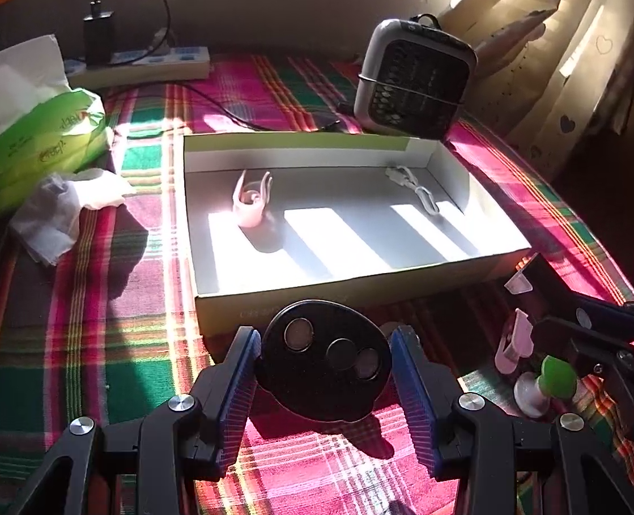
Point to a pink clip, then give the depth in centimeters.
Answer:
(252, 201), 23.8 centimeters

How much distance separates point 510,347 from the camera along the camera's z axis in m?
0.191

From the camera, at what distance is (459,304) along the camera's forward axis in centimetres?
23.2

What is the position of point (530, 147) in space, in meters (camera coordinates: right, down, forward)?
(0.615, -0.314, 0.839)

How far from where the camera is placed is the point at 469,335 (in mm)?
215

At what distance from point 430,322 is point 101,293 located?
0.674 ft

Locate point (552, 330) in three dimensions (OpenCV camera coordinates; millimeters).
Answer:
(107, 34, 131)

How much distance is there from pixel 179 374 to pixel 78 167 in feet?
0.631

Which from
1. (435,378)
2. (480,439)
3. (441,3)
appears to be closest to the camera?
(480,439)

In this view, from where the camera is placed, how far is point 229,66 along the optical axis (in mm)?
438

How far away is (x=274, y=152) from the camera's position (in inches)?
10.71

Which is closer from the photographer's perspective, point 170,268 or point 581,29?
point 170,268

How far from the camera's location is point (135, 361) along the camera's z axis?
0.520 ft

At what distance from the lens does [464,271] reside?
0.218 metres

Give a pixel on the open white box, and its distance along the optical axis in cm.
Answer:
(359, 283), 18.3 cm

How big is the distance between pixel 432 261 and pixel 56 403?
261 mm

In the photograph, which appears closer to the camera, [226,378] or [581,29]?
[226,378]

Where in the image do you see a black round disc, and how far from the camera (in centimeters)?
(326, 366), 11.2 centimeters

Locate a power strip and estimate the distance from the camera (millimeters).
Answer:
[144,62], 352 millimeters

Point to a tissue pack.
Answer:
(22, 133)

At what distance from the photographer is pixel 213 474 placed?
0.215 ft

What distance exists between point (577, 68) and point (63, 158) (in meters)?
1.042

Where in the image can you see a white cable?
(417,190)
